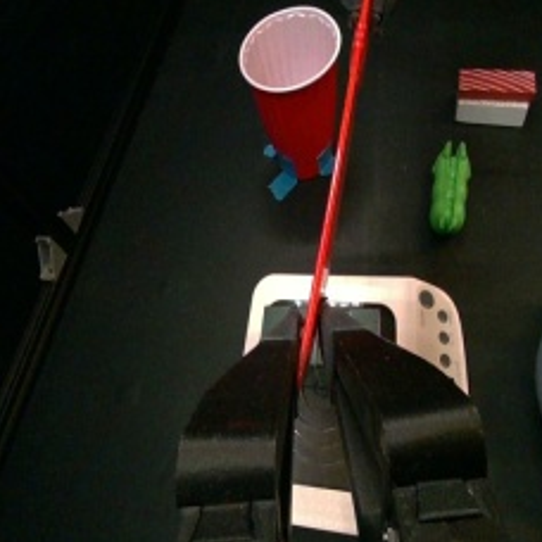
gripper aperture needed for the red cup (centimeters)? 8.0
